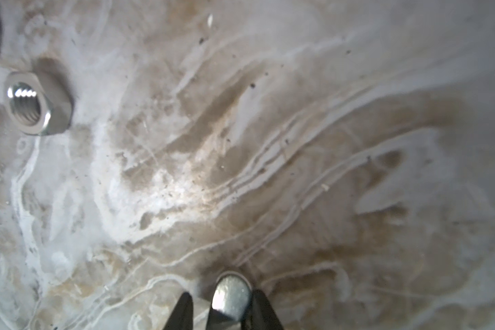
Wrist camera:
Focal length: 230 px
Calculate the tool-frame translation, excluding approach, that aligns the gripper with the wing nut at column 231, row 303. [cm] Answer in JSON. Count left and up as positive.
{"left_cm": -0.3, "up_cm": 0.1}
